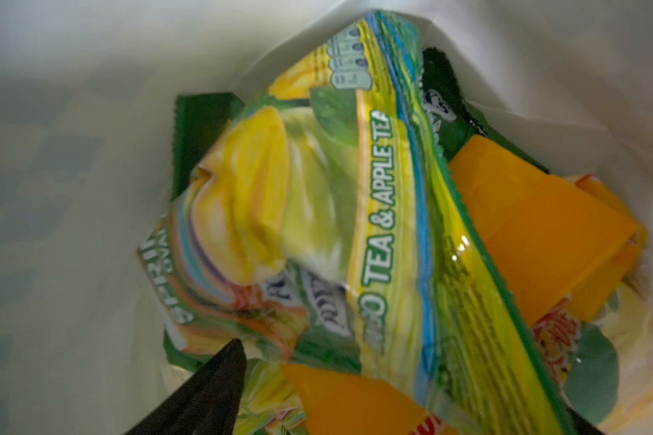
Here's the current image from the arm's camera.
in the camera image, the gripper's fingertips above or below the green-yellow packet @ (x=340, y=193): below
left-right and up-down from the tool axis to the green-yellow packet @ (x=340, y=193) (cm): 0.3 left / 6.5 up
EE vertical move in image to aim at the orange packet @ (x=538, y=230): up
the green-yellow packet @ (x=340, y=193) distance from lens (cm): 5.7
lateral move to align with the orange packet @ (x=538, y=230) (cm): 5.0 right
